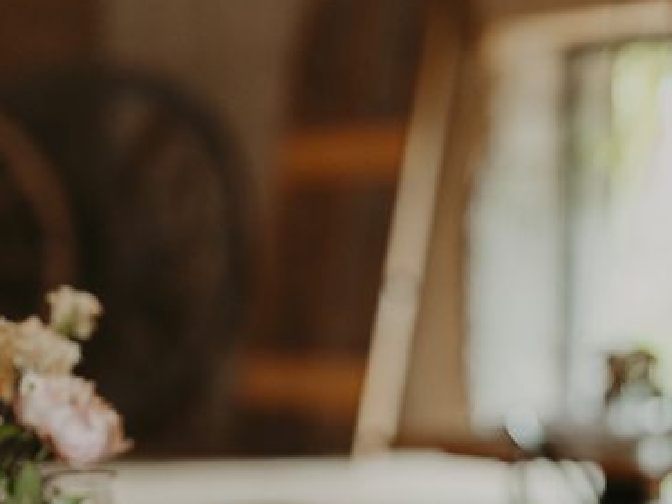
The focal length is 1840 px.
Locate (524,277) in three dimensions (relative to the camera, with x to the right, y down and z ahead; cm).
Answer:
(79, 11, 772)

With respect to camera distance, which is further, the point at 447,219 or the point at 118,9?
the point at 118,9

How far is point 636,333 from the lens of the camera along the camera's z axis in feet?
23.9

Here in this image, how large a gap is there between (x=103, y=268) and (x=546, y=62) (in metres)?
2.86

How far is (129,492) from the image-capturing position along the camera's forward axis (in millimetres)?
5538

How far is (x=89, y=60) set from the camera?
9943 millimetres

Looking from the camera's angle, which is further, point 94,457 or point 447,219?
point 447,219

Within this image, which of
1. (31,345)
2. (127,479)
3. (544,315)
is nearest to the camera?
(31,345)

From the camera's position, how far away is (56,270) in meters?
9.15

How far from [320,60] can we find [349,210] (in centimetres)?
84

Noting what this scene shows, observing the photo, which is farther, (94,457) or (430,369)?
(430,369)

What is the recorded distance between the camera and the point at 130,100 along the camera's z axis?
957 cm

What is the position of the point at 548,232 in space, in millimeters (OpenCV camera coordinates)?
(885, -83, 7648)

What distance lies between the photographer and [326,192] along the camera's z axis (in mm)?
8206

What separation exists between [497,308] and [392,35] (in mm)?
1355

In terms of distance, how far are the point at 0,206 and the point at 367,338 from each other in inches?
90.2

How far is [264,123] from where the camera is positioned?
9.13m

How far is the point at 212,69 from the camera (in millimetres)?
9454

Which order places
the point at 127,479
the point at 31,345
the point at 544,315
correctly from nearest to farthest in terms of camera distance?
the point at 31,345, the point at 127,479, the point at 544,315

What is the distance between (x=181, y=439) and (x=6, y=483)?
7.18m

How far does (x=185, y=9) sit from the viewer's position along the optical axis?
9.64 metres

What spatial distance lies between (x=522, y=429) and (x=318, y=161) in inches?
154

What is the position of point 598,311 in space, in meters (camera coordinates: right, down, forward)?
(1.07, 0.24, 7.45)
